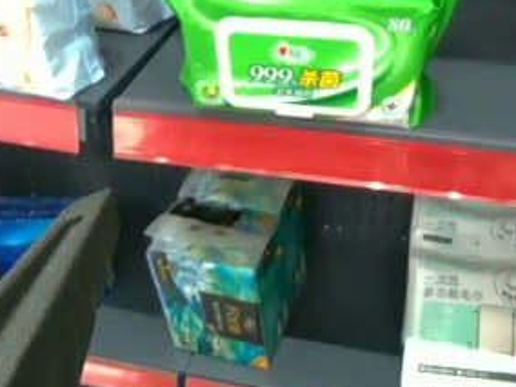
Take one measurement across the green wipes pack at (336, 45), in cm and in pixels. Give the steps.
Real span ~ 18.1 cm
Edge pixels: (182, 42), (435, 48)
Apparent span = sqrt((435 - 182)**2 + (48 - 42)**2) = 253 px
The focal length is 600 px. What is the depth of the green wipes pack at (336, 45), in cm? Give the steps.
Depth = focal length * real span / apparent span = 600 * 18.1 / 253 = 42.9 cm
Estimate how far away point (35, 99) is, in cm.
48.9
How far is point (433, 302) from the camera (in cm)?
71.3
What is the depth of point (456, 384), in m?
0.687
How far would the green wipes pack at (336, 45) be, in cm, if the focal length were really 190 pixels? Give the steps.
Depth = focal length * real span / apparent span = 190 * 18.1 / 253 = 13.6 cm
